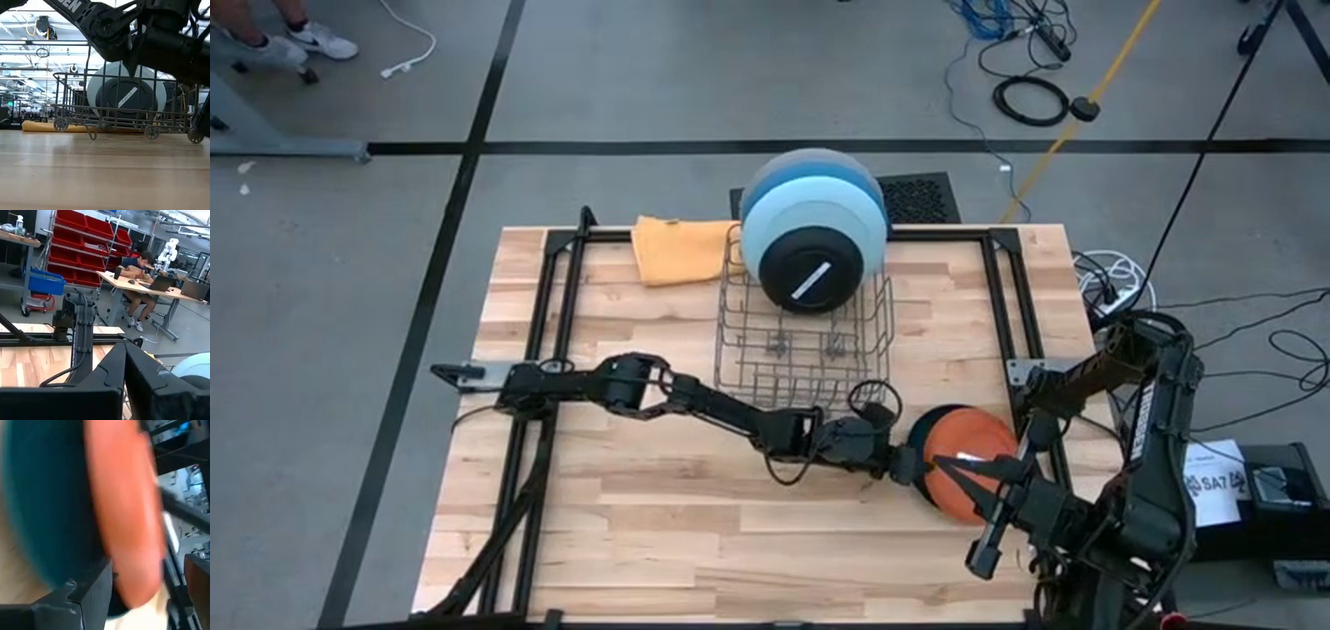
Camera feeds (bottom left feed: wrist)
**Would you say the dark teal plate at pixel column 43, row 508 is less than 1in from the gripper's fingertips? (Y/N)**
N

